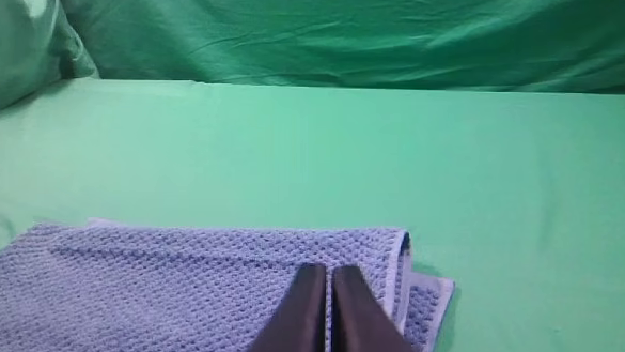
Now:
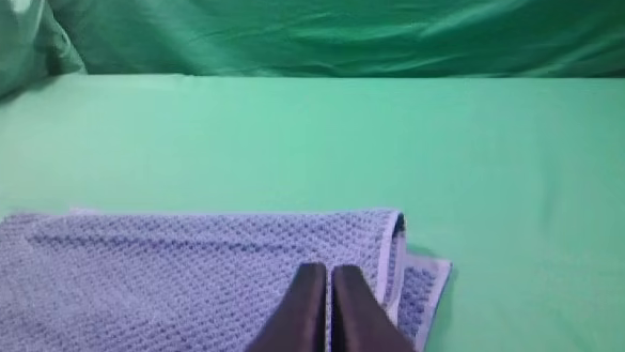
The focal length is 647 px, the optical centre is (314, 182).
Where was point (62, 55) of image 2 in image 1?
[75, 58]
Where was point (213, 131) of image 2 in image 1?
[224, 141]
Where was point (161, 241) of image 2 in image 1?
[179, 255]
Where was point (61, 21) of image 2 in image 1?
[75, 25]
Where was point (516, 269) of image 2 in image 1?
[516, 289]
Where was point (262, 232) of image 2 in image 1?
[274, 249]
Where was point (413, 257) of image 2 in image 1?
[418, 275]
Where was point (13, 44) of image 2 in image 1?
[27, 48]
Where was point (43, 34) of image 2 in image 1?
[57, 39]
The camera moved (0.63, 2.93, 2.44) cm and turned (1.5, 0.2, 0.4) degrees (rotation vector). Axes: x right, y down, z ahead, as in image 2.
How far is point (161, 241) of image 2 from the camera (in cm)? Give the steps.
Match in image 1: (179, 255)
Lens distortion: small
With the camera's turn undone = (179, 255) rotated by (-1.5, -0.2, -0.4) degrees = (177, 273)
Shift in y = 273 - 241 = 32 px
Pixels from centre = 273 - 182 = 91 px
Depth = (focal length · move down - pixels from centre · move ahead) / shift = (647 · 2.93 - 91 · 2.44) / 32 = (1895.71 - 222.04) / 32 = 1673.67 / 32 = 52.3 cm
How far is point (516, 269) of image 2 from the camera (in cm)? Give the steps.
Match in image 1: (516, 289)
Lens distortion: small
With the camera's turn undone = (516, 289) rotated by (-1.5, -0.2, -0.4) degrees = (515, 305)
Shift in y = 305 - 269 = 36 px
Pixels from centre = 305 - 182 = 123 px
Depth = (focal length · move down - pixels from centre · move ahead) / shift = (647 · 2.93 - 123 · 2.44) / 36 = (1895.71 - 300.12) / 36 = 1595.59 / 36 = 44.3 cm
